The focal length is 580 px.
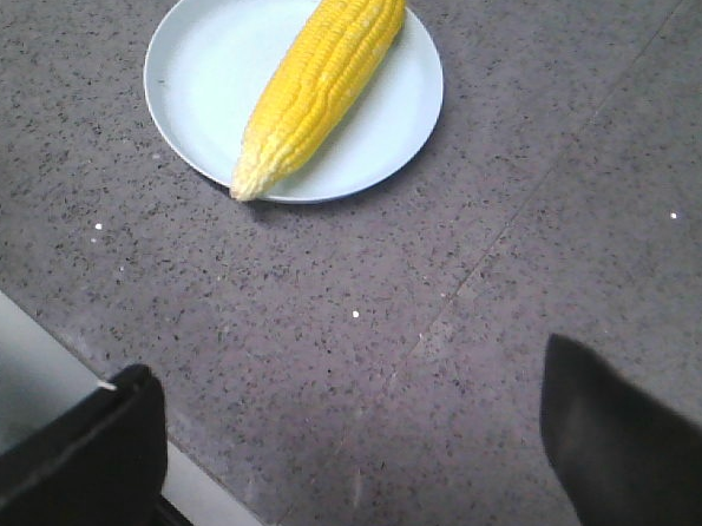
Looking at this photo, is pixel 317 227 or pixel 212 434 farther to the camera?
pixel 317 227

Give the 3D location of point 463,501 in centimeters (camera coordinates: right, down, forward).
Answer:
(5.5, 11.7, 29.2)

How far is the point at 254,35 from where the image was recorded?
0.391 metres

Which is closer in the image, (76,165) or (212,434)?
(212,434)

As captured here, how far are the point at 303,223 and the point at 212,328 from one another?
0.080 metres

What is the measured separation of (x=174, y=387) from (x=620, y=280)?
0.260 m

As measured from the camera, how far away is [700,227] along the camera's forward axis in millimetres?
369

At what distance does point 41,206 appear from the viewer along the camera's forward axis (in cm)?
33.0

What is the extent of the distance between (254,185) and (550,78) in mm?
230

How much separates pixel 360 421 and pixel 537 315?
0.388 ft

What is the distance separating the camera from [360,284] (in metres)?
0.331

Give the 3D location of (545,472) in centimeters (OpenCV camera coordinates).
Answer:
(9.9, 10.6, 30.2)

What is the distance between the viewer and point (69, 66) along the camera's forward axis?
36.9 cm

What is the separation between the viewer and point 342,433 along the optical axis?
11.77 inches

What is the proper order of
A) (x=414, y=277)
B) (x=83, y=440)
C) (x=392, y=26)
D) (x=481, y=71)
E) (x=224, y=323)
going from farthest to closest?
(x=481, y=71)
(x=392, y=26)
(x=414, y=277)
(x=224, y=323)
(x=83, y=440)

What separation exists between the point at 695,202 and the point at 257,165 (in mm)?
279

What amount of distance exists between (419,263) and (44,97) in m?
0.252

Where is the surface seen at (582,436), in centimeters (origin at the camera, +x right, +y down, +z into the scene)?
(4.0, 3.0, 10.2)

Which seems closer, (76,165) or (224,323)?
(224,323)

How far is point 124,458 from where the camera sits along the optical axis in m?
0.098

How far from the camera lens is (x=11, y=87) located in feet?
1.175

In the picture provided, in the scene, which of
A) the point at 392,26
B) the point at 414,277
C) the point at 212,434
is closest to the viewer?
the point at 212,434

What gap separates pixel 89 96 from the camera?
361mm
